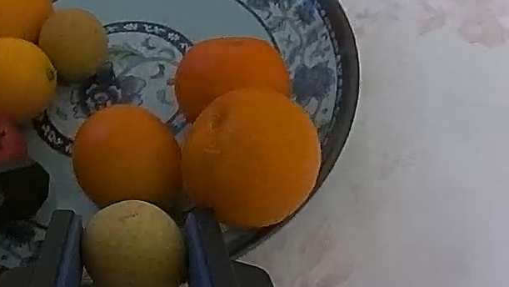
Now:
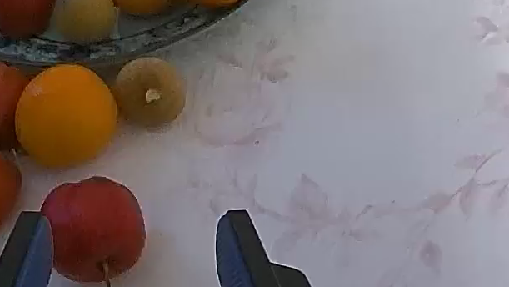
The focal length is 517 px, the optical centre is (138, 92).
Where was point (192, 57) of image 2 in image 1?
hidden
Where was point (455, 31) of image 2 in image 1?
out of view
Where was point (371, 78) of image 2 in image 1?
out of view
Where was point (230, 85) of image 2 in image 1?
out of view
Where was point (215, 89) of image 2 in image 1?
out of view
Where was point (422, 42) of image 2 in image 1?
out of view
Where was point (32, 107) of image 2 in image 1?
out of view
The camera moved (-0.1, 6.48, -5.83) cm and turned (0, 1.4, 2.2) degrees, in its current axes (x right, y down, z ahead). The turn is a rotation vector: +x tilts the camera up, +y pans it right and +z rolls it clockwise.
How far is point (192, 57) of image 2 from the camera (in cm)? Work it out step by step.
In image 1: hidden, so can't triangulate
Estimated depth ≈ 20.7 cm
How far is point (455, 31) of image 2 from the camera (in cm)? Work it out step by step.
In image 1: out of view, so can't triangulate
Estimated depth ≈ 18.3 cm
